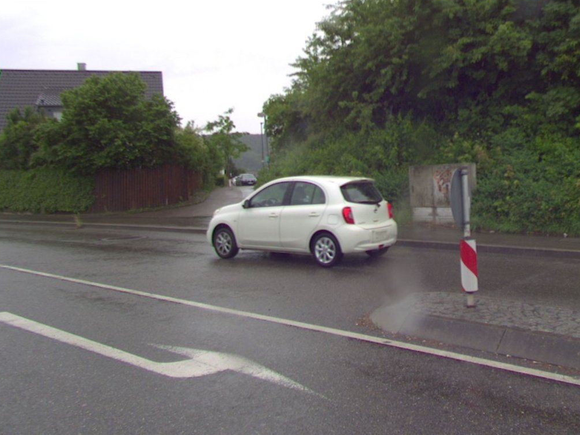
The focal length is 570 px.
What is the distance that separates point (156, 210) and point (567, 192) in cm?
1652

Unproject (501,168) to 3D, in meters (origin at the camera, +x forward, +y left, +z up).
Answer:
(14.02, -5.39, 1.19)

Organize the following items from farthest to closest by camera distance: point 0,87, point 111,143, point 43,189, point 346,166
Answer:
point 0,87 → point 43,189 → point 111,143 → point 346,166

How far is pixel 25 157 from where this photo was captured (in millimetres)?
26073

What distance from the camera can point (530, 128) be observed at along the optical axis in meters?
15.1

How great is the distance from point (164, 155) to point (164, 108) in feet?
6.08

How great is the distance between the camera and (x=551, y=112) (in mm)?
13965

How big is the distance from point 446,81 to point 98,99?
13284mm

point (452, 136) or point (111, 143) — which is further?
point (111, 143)

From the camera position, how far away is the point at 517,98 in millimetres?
16469

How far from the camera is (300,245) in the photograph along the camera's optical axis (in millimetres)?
9930

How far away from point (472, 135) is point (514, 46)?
9.23ft

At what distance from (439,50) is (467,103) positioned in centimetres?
196

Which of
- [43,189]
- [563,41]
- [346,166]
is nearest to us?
[563,41]

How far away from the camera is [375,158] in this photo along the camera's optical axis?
17920 millimetres

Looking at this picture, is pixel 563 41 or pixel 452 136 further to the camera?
pixel 452 136

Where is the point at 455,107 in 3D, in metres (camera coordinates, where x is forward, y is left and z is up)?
(16.96, -5.09, 3.27)

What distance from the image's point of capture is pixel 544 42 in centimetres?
1452

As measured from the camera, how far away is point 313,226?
974 centimetres

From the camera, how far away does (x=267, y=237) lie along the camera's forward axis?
10499mm

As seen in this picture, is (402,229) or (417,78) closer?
(402,229)

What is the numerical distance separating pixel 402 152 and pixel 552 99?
461cm

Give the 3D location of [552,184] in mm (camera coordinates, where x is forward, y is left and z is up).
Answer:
(12640, -6094, 727)
